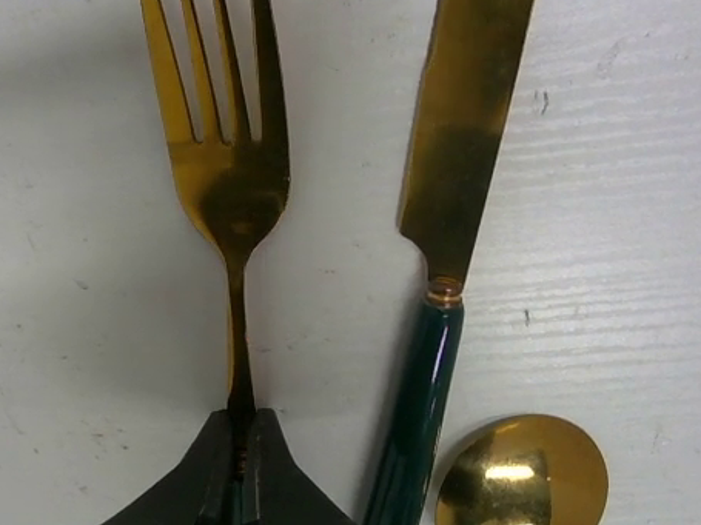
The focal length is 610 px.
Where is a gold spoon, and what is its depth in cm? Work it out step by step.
Pixel: (530, 474)
Edges: (447, 473), (607, 479)
Span in pixels = sqrt((607 - 447)**2 + (479 - 473)**2) = 160 px
Physical span ~ 4.1 cm
Depth = focal length * physical span / span in pixels = 610 * 4.1 / 160 = 15.6 cm
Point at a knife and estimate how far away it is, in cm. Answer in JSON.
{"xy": [486, 5], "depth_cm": 10.6}
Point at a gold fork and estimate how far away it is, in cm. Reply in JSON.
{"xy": [231, 177], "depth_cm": 12.3}
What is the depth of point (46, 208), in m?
0.13
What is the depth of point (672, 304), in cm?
12.9
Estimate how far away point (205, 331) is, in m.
0.14
